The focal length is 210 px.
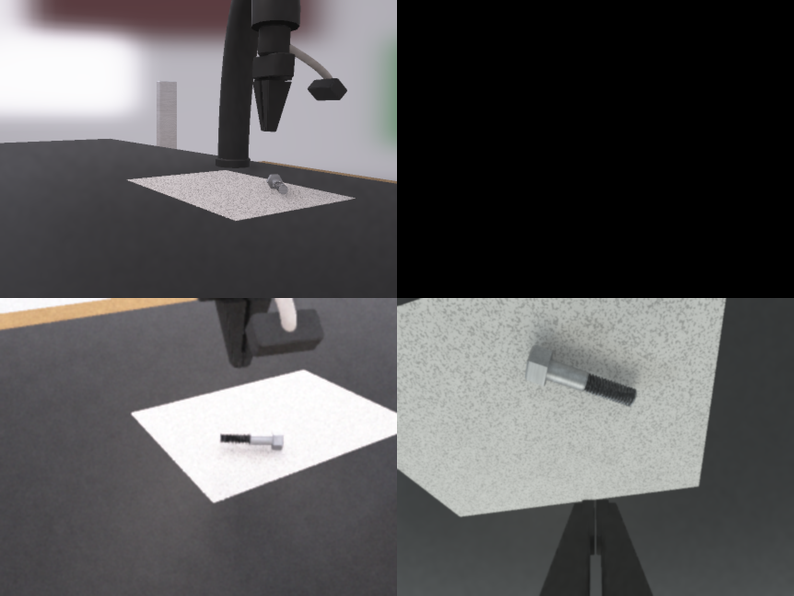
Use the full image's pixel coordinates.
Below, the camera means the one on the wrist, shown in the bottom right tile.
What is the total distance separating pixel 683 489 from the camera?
0.282 m

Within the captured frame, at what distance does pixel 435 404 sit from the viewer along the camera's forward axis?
0.645 ft

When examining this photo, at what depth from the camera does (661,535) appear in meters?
0.375

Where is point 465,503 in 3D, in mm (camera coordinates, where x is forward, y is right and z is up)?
(309, -188, -81)

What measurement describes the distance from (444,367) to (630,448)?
0.184m

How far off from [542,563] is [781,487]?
456 millimetres

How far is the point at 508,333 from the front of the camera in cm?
15.6

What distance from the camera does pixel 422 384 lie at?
0.602 feet

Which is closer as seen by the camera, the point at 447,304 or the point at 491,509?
the point at 447,304

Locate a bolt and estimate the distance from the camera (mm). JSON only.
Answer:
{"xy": [574, 378], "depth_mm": 158}

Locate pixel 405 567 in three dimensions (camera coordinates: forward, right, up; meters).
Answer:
(0.494, -0.438, -0.277)

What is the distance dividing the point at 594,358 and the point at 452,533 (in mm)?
394

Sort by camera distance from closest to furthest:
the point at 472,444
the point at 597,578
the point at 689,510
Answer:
the point at 472,444
the point at 689,510
the point at 597,578

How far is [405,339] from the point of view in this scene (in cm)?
15.9

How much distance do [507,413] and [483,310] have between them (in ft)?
0.277

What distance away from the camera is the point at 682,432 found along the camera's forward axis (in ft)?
0.709

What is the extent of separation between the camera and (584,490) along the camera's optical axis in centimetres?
28.6

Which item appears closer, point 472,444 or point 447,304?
point 447,304
